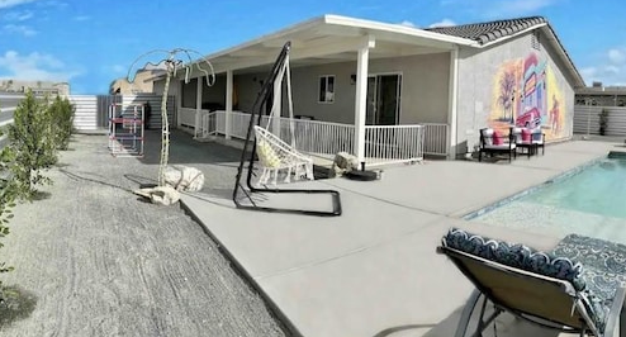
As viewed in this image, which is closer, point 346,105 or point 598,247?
point 598,247

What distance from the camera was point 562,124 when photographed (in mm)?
19058

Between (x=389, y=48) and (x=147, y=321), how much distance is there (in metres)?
9.97

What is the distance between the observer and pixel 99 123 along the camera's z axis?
74.5 feet

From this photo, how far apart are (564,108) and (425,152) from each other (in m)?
10.6

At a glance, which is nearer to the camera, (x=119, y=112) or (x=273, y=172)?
(x=273, y=172)

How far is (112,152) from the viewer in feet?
42.1

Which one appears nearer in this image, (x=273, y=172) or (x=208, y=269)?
(x=208, y=269)

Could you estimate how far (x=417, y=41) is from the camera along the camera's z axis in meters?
10.2

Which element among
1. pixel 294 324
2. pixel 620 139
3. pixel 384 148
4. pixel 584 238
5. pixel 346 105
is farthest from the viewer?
pixel 620 139

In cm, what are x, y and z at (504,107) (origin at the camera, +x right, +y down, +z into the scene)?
(578, -186, 1374)

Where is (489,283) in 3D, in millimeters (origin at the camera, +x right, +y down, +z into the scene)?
(832, 540, 2160)

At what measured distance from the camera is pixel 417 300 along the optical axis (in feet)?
11.3

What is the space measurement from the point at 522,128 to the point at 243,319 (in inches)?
509

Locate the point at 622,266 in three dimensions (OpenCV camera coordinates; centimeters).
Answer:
(193, 61, 288)

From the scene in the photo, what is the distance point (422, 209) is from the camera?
6329mm

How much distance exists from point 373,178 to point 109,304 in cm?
586

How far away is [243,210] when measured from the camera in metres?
6.19

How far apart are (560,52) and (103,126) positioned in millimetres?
21000

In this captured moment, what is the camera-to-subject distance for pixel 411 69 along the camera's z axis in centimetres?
1230

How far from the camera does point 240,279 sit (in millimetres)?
4015

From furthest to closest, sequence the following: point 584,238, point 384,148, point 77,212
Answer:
point 384,148, point 77,212, point 584,238

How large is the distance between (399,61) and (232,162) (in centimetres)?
541
